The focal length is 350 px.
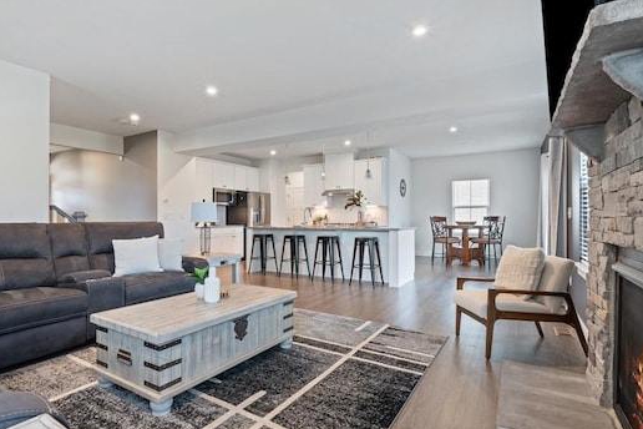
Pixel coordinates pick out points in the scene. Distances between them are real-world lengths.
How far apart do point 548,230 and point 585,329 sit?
207 centimetres

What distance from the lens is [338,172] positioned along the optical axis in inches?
315

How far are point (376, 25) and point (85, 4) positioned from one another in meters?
2.20

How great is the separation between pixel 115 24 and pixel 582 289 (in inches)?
186

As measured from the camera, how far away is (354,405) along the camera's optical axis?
2.03 metres

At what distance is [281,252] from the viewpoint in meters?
6.84

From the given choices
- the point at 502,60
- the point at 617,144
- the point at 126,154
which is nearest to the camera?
the point at 617,144

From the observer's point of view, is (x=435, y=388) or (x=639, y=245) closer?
(x=639, y=245)

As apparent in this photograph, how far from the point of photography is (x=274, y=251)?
22.6 feet

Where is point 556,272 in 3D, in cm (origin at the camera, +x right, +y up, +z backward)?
(181, -45, -288)

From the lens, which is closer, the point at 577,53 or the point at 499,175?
the point at 577,53

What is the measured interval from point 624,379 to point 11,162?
5.03 meters

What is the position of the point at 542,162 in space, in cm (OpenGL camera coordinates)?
(419, 98, -713)

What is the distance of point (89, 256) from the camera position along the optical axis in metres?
3.46

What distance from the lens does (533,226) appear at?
8496 millimetres

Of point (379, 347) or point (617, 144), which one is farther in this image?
point (379, 347)

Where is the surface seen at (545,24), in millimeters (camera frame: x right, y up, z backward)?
(1120, 958, -1903)

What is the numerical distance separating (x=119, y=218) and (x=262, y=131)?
3499mm

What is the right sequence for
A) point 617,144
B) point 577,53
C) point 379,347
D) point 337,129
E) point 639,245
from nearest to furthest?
point 577,53, point 639,245, point 617,144, point 379,347, point 337,129

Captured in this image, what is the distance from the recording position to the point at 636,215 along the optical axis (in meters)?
1.47

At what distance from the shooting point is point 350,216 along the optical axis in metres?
8.41

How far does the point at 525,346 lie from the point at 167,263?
140 inches

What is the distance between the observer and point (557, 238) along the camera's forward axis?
4488 mm
